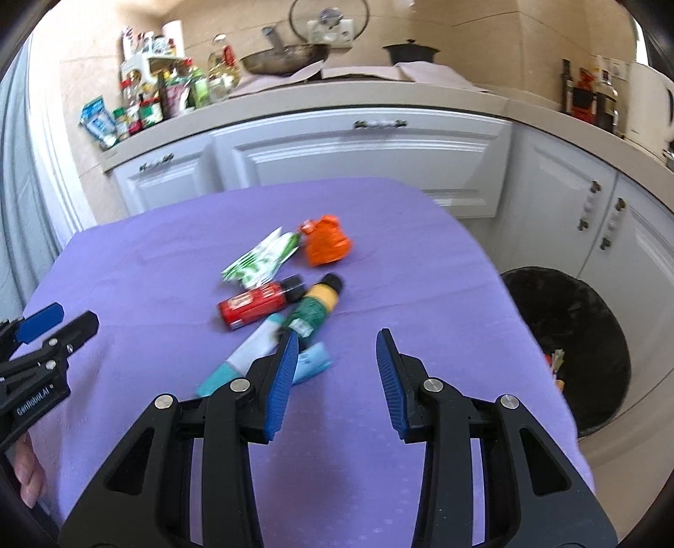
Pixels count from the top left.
I'm trying to figure out if the spot at pixel (352, 194) or the spot at pixel (512, 383) is closer to the camera. Which?
Answer: spot at pixel (512, 383)
What's the camera's distance to the spot at pixel (246, 198)? Measure in cm. Leave out the unit.
Answer: 38.4
what is distance of the spot at pixel (443, 174) to the camera
Measure in cm. Leave out the unit.
Answer: 61.4
